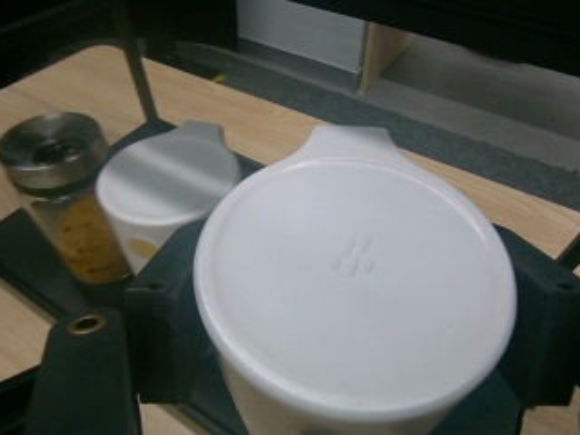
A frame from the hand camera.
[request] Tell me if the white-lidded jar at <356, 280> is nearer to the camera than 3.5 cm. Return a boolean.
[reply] False
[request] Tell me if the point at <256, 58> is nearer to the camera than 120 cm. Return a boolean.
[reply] False
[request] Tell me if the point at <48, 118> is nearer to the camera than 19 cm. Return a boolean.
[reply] False
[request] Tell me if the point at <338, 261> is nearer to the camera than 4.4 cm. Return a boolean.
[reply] False
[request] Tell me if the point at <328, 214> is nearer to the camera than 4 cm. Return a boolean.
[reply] False
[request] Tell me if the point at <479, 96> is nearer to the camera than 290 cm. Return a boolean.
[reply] True
